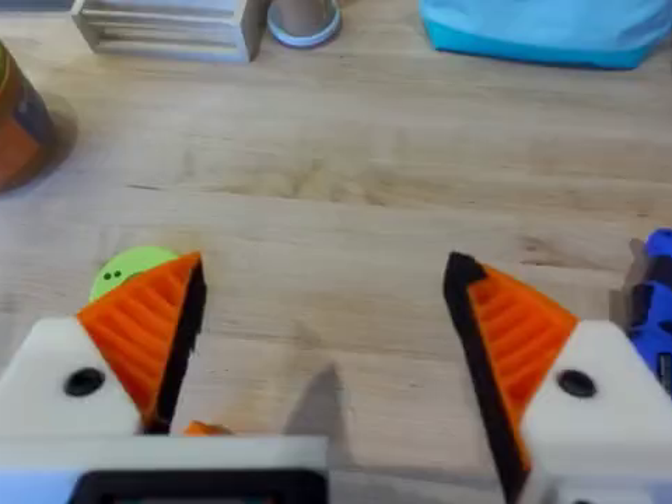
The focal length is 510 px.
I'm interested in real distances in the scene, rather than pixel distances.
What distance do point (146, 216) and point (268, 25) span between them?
259mm

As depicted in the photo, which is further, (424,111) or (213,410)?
(424,111)

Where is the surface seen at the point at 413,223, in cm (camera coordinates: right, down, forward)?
(6.9, -2.6, 46.3)

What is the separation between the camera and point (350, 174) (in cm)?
48.6

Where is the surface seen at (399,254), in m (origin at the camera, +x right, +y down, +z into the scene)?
(0.055, 0.002, 0.452)

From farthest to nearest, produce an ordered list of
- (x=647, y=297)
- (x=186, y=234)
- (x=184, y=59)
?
(x=184, y=59) > (x=186, y=234) > (x=647, y=297)

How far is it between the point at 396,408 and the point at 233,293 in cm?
16.6

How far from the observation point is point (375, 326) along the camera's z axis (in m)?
0.427

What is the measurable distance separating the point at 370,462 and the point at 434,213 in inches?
8.59

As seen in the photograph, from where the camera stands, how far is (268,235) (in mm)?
463

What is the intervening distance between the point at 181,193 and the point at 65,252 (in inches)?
4.65

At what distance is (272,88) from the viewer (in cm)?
53.1

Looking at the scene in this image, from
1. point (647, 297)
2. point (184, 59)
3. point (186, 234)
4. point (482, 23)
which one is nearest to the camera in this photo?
point (647, 297)

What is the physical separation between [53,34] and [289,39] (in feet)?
0.917

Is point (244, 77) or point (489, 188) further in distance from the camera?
point (244, 77)

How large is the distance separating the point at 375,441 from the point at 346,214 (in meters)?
0.195

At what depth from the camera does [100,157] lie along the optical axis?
0.504 meters

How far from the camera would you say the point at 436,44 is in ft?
1.768

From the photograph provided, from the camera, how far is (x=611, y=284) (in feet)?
1.425

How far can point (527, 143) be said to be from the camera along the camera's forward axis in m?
0.493

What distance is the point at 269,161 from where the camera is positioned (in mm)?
495

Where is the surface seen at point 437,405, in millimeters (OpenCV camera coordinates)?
(78, 118, 400)

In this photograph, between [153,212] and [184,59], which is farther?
[184,59]
